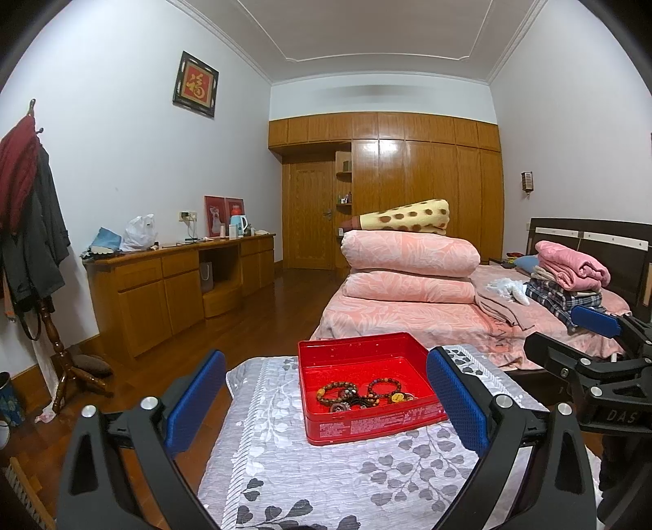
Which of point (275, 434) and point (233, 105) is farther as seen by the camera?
point (233, 105)

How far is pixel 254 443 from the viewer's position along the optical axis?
0.298 metres

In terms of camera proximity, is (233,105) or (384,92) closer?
(233,105)

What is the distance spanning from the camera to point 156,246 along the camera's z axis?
1465mm

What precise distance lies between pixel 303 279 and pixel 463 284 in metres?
2.548

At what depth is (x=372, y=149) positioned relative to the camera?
314.7 centimetres

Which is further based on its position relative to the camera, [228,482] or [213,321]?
[213,321]

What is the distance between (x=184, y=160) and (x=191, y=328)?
1.562 metres

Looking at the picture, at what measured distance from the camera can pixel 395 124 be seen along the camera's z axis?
2990 mm

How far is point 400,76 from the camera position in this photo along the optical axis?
2779 millimetres

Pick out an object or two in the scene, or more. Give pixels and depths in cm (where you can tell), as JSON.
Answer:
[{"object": "bed", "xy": [407, 318], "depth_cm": 94.8}, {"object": "wooden sideboard", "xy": [175, 285], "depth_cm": 150.2}, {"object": "red tin box", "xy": [326, 358], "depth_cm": 51.8}, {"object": "coat stand", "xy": [51, 334]}, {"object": "grey leaf-patterned cloth", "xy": [326, 480], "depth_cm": 23.9}]

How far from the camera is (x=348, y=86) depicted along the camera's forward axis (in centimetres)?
300.1

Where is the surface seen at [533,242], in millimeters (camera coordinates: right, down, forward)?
(2304, -390, 2054)

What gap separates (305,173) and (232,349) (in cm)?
325.2

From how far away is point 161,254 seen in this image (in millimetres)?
1351

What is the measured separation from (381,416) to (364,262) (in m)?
0.856

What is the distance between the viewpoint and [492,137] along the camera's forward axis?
267.9 centimetres

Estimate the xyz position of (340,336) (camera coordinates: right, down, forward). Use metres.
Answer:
(0.056, 0.225, 0.939)
